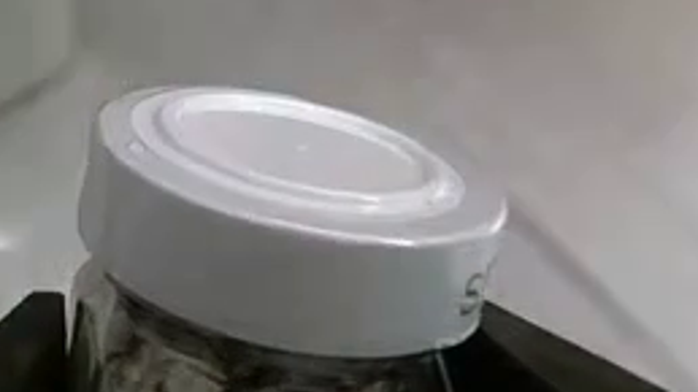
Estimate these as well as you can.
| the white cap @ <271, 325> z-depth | 8 cm |
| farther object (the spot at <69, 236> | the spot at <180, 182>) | the spot at <69, 236> |
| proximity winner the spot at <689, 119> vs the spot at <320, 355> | the spot at <320, 355> |
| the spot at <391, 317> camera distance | 8 cm |
